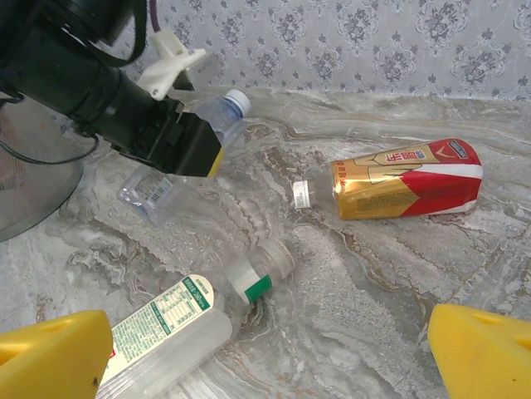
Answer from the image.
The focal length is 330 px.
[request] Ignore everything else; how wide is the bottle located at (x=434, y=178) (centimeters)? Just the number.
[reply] 6.9
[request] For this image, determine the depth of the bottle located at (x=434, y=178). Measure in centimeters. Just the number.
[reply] 30.6
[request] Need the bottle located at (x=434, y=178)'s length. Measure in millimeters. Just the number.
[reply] 181
